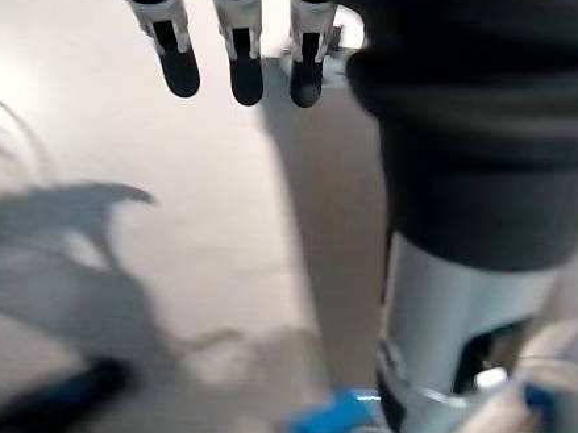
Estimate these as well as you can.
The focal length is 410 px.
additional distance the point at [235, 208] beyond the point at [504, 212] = 21.4 in
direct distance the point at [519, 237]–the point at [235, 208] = 21.8 in
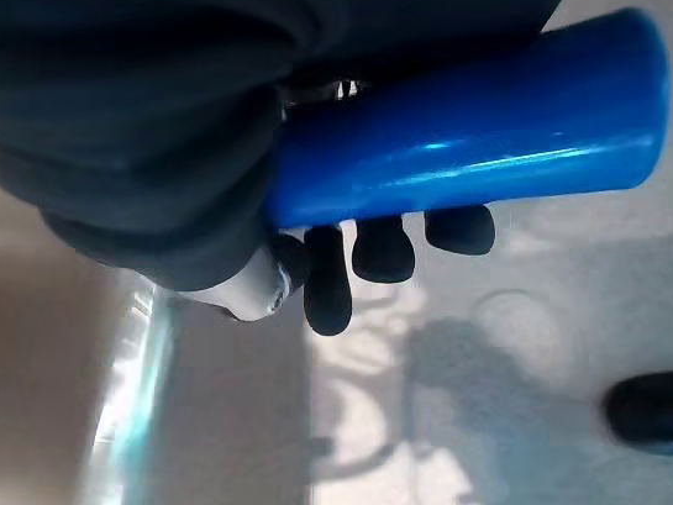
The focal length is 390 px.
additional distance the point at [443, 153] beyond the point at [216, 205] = 1.0 in
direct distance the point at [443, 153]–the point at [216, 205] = 2.1 in
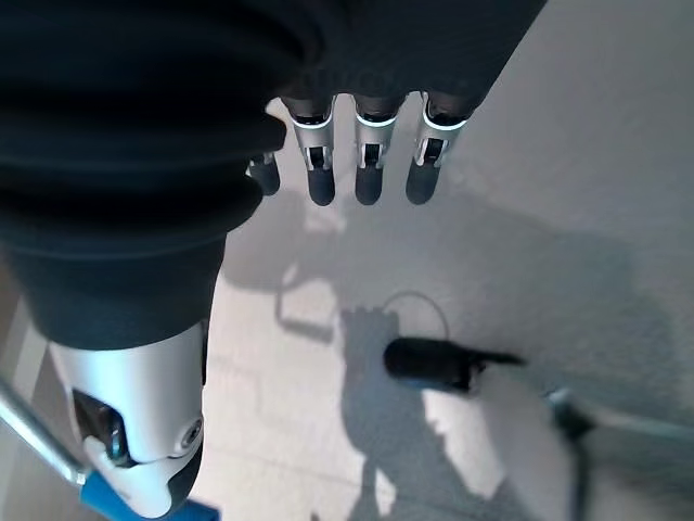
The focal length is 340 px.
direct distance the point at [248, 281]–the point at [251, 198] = 19.4 in
